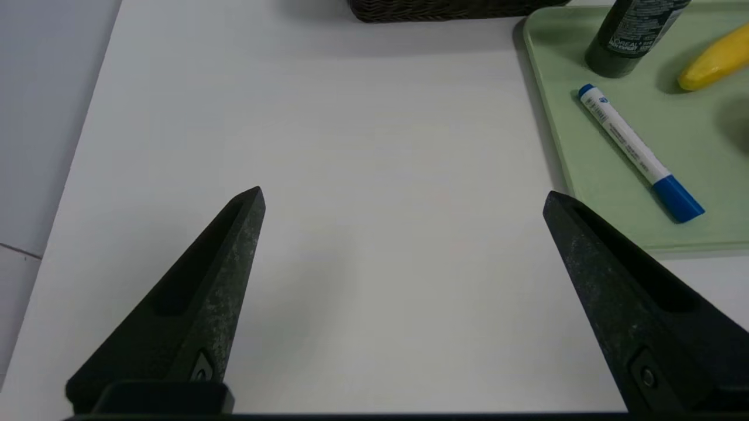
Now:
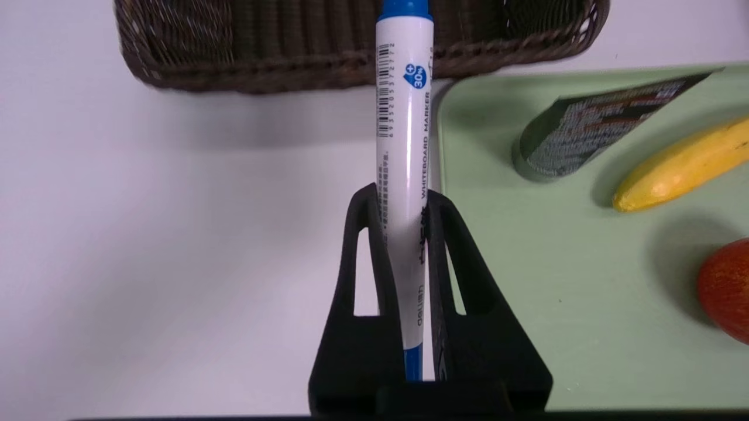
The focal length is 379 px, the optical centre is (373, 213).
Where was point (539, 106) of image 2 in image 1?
[600, 30]
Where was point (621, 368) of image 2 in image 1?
[722, 208]
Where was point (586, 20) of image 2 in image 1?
out of view
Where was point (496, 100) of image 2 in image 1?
[566, 26]
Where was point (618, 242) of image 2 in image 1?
[689, 116]
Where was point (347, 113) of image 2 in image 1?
[447, 35]
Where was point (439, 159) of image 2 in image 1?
[529, 64]
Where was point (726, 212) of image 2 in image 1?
out of view
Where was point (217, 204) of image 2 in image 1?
[340, 95]
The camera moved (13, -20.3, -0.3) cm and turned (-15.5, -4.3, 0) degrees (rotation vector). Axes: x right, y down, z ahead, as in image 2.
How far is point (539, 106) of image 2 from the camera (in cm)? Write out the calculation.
In image 1: (600, 30)
Lens distortion: small
With the camera's turn undone = (600, 30) rotated by (15.5, 4.3, 0) degrees = (694, -136)
Parallax in y = -136 − 106 = -242 px
Pixels from centre = -136 − 213 = -349 px
Depth = (focal length × move down − pixels from centre × move ahead) / parallax = (379 × (-20.3) − (-349) × (-0.3)) / (-242) = (-7693.7 − 104.7) / (-242) = -7798.4 / (-242) = 32.2 cm
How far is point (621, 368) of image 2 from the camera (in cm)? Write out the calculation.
In image 1: (722, 208)
Lens distortion: small
With the camera's turn undone = (722, 208) rotated by (15.5, 4.3, 0) degrees = (796, 98)
Parallax in y = 98 − 368 = -270 px
Pixels from centre = 98 − 213 = -115 px
Depth = (focal length × move down − pixels from centre × move ahead) / parallax = (379 × (-20.3) − (-115) × (-0.3)) / (-270) = (-7693.7 − 34.5) / (-270) = -7728.2 / (-270) = 28.6 cm
